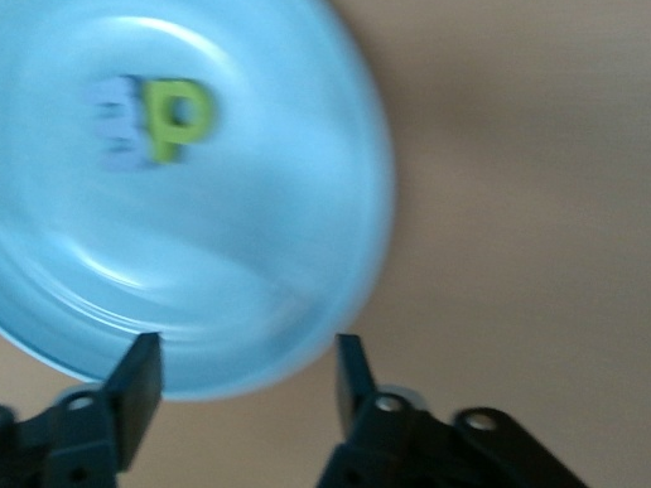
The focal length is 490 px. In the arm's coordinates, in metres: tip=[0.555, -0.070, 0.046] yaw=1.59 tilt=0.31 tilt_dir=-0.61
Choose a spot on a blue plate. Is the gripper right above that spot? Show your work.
Blue plate: at (287, 48)
Spot straight below the gripper: (270, 310)
Error right in the image ≈ 0.008 m
Error up in the image ≈ 0.104 m
Image right, in the arm's axes = (cos(yaw), sin(yaw)) = (cos(1.59), sin(1.59)) = (-0.019, 1.000)
Image up, in the arm's axes = (-sin(yaw), cos(yaw)) = (-1.000, -0.019)
Move = error right · image right + error up · image up = 0.008 · (-0.019, 1.000) + 0.104 · (-1.000, -0.019) = (-0.104, 0.006) m
Goal = tip + move = (0.555, -0.070) + (-0.104, 0.006) = (0.451, -0.064) m
Distance to move = √((-0.104)² + 0.006²) = 0.104 m
Lined up (within 0.02 m)? 0.104 ≥ 0.02, so no
